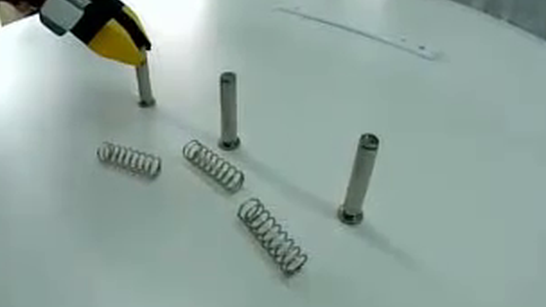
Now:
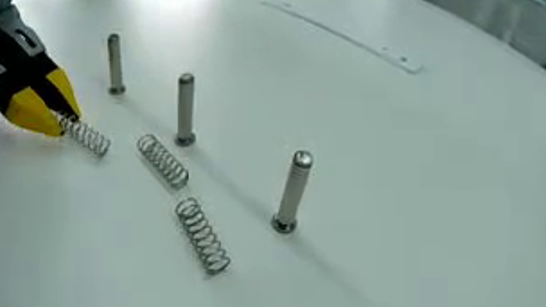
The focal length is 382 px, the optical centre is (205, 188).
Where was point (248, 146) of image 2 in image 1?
[295, 144]
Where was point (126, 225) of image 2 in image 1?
[186, 235]
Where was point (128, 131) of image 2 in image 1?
[169, 141]
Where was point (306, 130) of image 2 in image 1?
[346, 123]
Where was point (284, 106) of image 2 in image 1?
[320, 103]
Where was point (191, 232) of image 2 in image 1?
[259, 234]
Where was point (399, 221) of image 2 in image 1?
[456, 200]
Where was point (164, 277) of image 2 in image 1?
[238, 284]
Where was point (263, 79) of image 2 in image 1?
[292, 80]
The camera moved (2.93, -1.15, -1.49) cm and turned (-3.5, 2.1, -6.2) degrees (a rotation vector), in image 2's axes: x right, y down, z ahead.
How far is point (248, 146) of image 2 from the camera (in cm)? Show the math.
Match in image 1: (295, 144)
Lens distortion: small
Without the rotation = (295, 144) rotated by (3.5, -2.1, 6.2) degrees = (287, 130)
Disparity in x = 287 - 248 = 39 px
Pixels from centre = 287 - 205 = 82 px
Depth = (focal length * move right - pixels from centre * move ahead) / disparity = (382 * 2.93 - 82 * (-1.49)) / 39 = (1119.26 - (-122.18)) / 39 = 1241.44 / 39 = 31.8 cm
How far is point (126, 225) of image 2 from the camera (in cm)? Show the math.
Match in image 1: (186, 235)
Lens distortion: small
Without the rotation = (186, 235) rotated by (3.5, -2.1, 6.2) degrees = (168, 209)
Disparity in x = 168 - 126 = 42 px
Pixels from centre = 168 - 205 = -37 px
Depth = (focal length * move right - pixels from centre * move ahead) / disparity = (382 * 2.93 - (-37) * (-1.49)) / 42 = (1119.26 - 55.13) / 42 = 1064.13 / 42 = 25.3 cm
